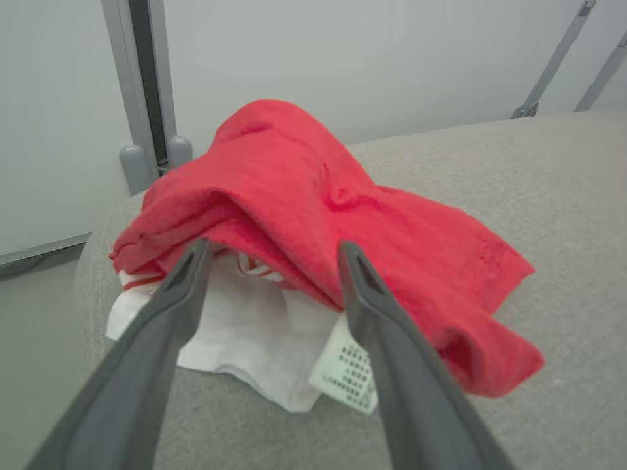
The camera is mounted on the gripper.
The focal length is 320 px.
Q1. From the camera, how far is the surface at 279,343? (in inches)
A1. about 6.5 inches

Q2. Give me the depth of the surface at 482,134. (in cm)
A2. about 40.0 centimetres

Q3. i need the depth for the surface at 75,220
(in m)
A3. about 0.517 metres

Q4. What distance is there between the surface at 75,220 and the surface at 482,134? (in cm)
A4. about 64.2 centimetres

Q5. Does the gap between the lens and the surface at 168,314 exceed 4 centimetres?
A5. yes

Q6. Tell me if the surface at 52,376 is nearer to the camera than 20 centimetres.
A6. no

